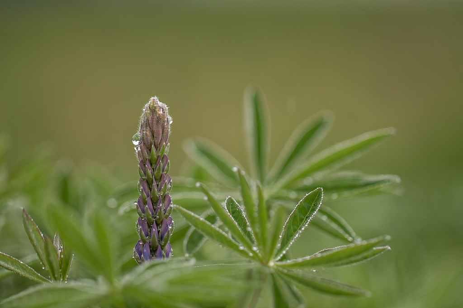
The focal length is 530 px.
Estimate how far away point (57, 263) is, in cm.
20.4
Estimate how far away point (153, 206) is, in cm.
19.6
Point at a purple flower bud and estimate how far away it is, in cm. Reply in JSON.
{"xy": [164, 233], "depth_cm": 19.6}
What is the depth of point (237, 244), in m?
0.212
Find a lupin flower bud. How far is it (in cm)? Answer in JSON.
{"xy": [154, 183], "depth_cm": 19.4}
